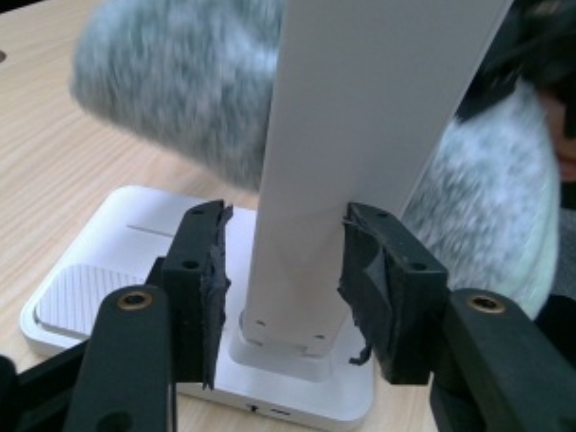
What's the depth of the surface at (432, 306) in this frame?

75 millimeters

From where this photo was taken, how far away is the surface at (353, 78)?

84 millimeters

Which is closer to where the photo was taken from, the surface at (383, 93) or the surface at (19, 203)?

The surface at (383, 93)

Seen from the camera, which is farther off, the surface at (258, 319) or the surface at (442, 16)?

The surface at (258, 319)

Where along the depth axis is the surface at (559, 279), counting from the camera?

1204 millimeters

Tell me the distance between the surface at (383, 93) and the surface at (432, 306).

43 millimeters

